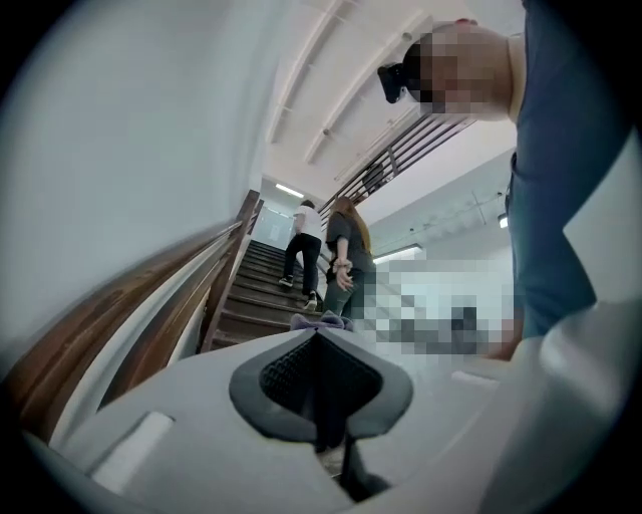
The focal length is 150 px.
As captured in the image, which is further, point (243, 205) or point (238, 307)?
point (243, 205)

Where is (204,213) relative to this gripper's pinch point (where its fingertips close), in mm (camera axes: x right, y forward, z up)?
(-584, 516, 262)

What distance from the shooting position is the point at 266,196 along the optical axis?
536.1 centimetres

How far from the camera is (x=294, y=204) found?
225.29 inches

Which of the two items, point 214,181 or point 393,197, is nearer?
point 214,181

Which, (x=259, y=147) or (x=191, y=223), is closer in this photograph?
(x=191, y=223)

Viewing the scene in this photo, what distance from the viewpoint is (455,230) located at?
1.72 m

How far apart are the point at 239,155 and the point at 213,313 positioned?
1.33 m

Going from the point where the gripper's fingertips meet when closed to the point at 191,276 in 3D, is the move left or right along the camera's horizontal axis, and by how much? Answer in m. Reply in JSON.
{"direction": "left", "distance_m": 0.589}

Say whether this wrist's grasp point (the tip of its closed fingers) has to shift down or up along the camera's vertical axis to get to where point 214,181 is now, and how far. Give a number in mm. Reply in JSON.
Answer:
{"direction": "up", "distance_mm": 412}

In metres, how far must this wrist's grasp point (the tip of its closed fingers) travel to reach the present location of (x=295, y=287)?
2.15

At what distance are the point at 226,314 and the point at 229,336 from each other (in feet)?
0.68

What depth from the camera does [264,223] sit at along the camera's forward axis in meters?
5.31

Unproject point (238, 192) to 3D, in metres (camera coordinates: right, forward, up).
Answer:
(-0.727, 1.181, 0.557)

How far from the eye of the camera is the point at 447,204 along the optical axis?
135.6cm

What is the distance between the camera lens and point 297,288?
217.0 cm

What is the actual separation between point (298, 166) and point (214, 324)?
5.01m

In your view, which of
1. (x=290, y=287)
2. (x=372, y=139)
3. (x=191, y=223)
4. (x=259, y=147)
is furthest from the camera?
(x=372, y=139)

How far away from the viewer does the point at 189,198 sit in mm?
432

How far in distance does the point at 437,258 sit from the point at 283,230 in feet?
16.12

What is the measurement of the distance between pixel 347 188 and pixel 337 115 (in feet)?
7.42

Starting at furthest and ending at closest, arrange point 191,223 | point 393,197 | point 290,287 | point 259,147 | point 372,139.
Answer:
point 372,139, point 290,287, point 393,197, point 259,147, point 191,223

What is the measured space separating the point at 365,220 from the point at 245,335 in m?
1.73

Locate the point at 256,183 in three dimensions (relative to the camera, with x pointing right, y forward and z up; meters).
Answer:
(-0.964, 2.037, 1.080)

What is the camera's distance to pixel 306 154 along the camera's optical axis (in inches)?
177.05

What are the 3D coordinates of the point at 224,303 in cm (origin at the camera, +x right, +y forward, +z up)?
(-85.0, 116.8, -42.4)

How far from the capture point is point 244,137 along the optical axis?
69.3cm
